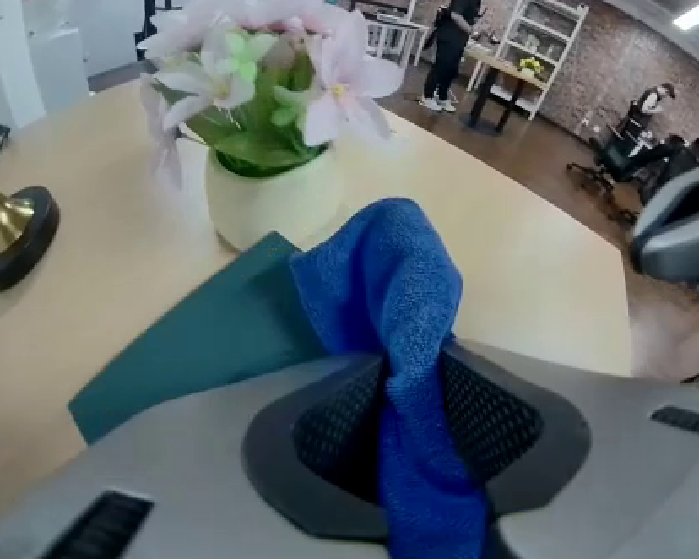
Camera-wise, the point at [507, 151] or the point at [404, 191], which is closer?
The point at [404, 191].
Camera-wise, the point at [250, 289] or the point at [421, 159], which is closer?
The point at [250, 289].
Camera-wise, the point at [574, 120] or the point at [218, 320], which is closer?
The point at [218, 320].
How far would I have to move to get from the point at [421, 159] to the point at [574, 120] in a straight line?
~4.602m.
